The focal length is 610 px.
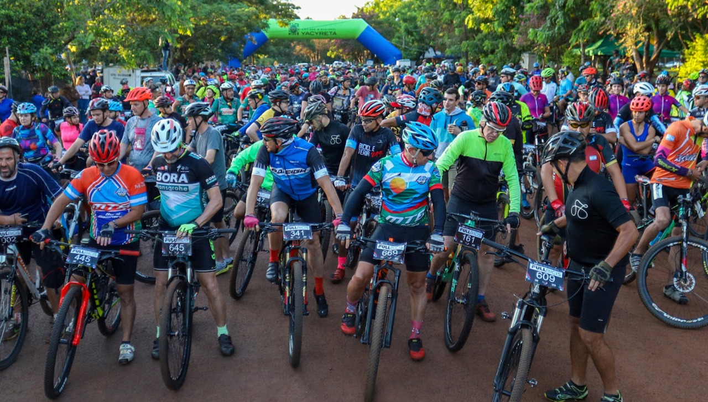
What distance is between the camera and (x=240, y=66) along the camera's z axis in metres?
54.2

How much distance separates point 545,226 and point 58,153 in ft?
22.9

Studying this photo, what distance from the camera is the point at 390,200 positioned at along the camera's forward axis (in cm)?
540

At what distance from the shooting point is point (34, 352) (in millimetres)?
5602

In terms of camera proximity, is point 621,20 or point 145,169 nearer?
point 145,169

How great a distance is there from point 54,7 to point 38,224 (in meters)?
15.2

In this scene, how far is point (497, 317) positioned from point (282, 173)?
2739mm

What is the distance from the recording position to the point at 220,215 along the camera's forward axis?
7.64 metres

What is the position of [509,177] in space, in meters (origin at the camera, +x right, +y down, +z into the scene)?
(1.56, -0.24, 6.14)

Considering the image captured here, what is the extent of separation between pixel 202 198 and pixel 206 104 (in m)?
2.66

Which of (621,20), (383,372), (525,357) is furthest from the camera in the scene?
(621,20)

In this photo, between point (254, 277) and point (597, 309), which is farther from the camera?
point (254, 277)

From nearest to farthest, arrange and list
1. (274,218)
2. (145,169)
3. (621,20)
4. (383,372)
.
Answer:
(383,372) → (274,218) → (145,169) → (621,20)

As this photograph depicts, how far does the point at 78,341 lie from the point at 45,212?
5.33 feet

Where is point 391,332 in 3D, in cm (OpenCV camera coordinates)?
(30, 106, 492)

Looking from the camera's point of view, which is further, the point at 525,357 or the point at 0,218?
the point at 0,218

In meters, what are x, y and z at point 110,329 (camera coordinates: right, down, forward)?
(-2.36, 1.25, 5.92)

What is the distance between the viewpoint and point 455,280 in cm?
582

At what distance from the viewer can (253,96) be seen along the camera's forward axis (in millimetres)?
10594

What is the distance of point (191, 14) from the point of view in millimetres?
22422

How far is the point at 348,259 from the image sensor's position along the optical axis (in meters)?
7.91

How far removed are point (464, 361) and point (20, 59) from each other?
56.0 feet

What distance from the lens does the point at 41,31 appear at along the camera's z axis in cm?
1770
